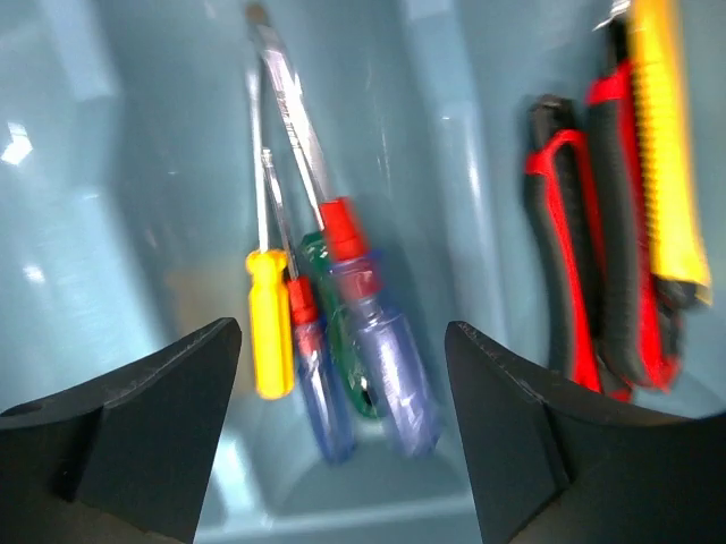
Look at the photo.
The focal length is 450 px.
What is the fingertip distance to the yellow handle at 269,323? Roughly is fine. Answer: roughly 6 centimeters
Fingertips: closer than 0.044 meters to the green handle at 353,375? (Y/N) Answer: N
